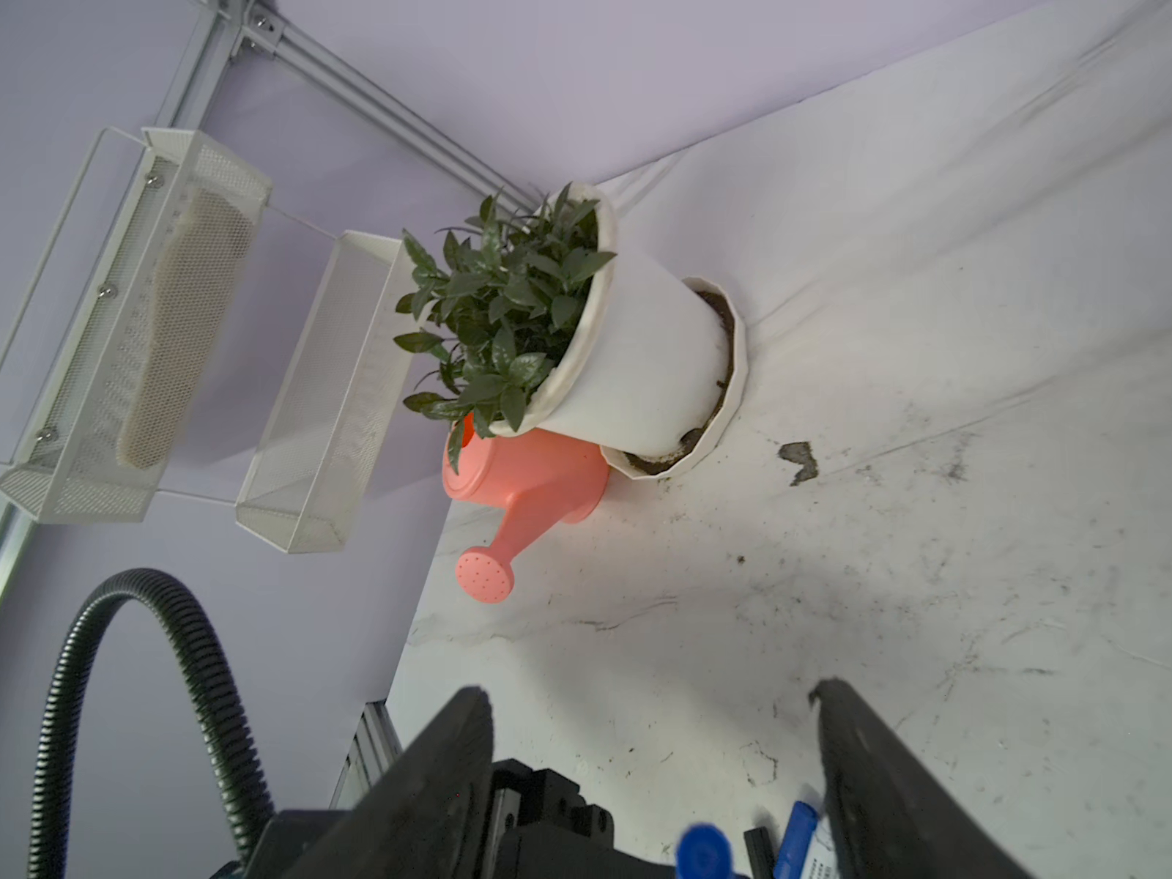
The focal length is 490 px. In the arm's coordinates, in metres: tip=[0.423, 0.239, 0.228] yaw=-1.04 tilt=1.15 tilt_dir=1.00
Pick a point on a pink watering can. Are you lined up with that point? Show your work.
Pink watering can: pixel (535, 474)
Spot straight below the gripper: (972, 713)
Offset right in the picture ≈ -0.255 m
Offset up in the picture ≈ 0.159 m
Picture right, in the arm's axes = (cos(yaw), sin(yaw)) = (cos(-1.04), sin(-1.04)) = (0.506, -0.862)
Picture up, in the arm's axes = (-sin(yaw), cos(yaw)) = (0.862, 0.506)
Move = offset right × picture right + offset up × picture up = -0.255 × (0.506, -0.862) + 0.159 × (0.862, 0.506) = (0.008, 0.300) m
Target = tip + move = (0.423, 0.239) + (0.008, 0.300) = (0.431, 0.539) m
Distance to move = √(0.008² + 0.300²) = 0.300 m
Lined up (within 0.02 m)? 0.300 ≥ 0.02, so no
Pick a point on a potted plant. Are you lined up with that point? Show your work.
Potted plant: pixel (575, 343)
Spot straight below the gripper: (972, 713)
Offset right in the picture ≈ -0.109 m
Offset up in the picture ≈ 0.166 m
Picture right, in the arm's axes = (cos(yaw), sin(yaw)) = (cos(-1.04), sin(-1.04)) = (0.506, -0.862)
Picture up, in the arm's axes = (-sin(yaw), cos(yaw)) = (0.862, 0.506)
Move = offset right × picture right + offset up × picture up = -0.109 × (0.506, -0.862) + 0.166 × (0.862, 0.506) = (0.088, 0.178) m
Target = tip + move = (0.423, 0.239) + (0.088, 0.178) = (0.511, 0.417) m
Distance to move = √(0.088² + 0.178²) = 0.199 m
Lined up (within 0.02 m)? 0.199 ≥ 0.02, so no
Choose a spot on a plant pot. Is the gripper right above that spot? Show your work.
Plant pot: pixel (628, 392)
Spot straight below the gripper: (972, 713)
Offset right in the picture ≈ -0.126 m
Offset up in the picture ≈ 0.169 m
Picture right, in the arm's axes = (cos(yaw), sin(yaw)) = (cos(-1.04), sin(-1.04)) = (0.506, -0.862)
Picture up, in the arm's axes = (-sin(yaw), cos(yaw)) = (0.862, 0.506)
Move = offset right × picture right + offset up × picture up = -0.126 × (0.506, -0.862) + 0.169 × (0.862, 0.506) = (0.082, 0.194) m
Target = tip + move = (0.423, 0.239) + (0.082, 0.194) = (0.505, 0.433) m
Distance to move = √(0.082² + 0.194²) = 0.211 m
Lined up (within 0.02 m)? 0.211 ≥ 0.02, so no
